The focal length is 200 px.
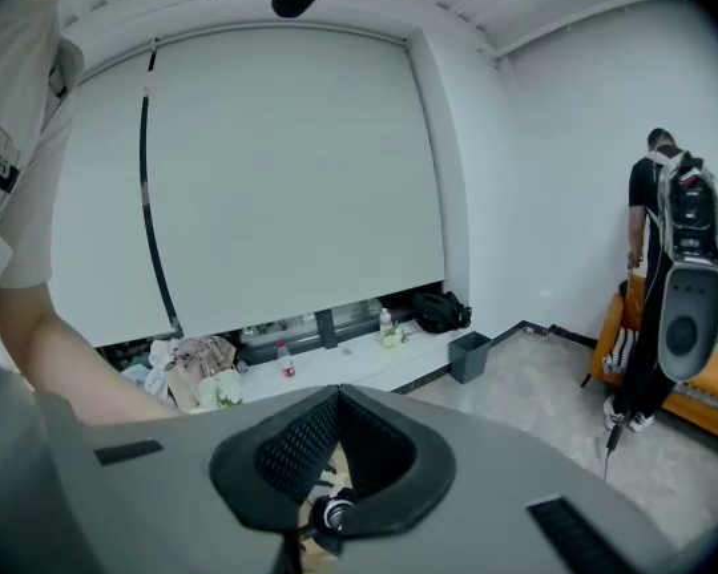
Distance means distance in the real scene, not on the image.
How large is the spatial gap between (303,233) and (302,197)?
192mm

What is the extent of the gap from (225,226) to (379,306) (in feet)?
3.930

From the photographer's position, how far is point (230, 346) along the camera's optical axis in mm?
963

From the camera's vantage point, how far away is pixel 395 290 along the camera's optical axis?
4.293 feet

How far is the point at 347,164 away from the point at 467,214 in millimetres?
811

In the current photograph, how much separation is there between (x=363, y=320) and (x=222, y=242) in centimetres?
105.3

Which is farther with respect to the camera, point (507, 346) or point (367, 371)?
point (507, 346)

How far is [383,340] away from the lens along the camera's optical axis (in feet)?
4.022

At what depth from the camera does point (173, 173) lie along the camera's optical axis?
0.688 metres

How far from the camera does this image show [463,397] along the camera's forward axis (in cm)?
119.0

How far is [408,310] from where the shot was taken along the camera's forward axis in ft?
5.162

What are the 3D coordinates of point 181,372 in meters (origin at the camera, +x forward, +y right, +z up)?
(0.704, -0.835, -0.415)

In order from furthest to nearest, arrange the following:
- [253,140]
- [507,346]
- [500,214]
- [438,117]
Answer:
[507,346] > [500,214] > [438,117] > [253,140]

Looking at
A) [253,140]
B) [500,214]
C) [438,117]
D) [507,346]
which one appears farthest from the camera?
[507,346]

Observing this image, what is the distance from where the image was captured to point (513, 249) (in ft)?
4.932

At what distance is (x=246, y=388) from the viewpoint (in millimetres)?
929

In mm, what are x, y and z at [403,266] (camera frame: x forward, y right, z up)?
(1299, 291, 134)

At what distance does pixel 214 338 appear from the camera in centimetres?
91.2

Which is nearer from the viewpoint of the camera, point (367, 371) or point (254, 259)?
point (254, 259)

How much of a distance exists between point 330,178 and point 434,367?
140.1 cm

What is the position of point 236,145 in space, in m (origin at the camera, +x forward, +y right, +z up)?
(0.785, -0.612, 0.729)

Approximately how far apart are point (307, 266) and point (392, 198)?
0.665 meters

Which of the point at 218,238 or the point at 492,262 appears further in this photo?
the point at 492,262
